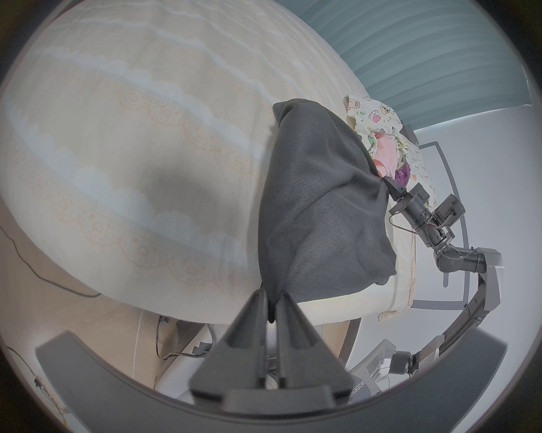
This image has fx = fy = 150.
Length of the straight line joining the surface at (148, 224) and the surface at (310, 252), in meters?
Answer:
about 0.107 meters
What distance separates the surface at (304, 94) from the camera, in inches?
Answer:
about 6.8 inches
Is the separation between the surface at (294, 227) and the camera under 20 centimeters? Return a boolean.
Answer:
true
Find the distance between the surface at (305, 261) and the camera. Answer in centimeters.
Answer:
about 10.4 centimeters
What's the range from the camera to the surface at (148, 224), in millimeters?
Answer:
about 65 millimeters
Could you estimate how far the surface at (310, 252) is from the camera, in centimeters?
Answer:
about 10.7 centimeters
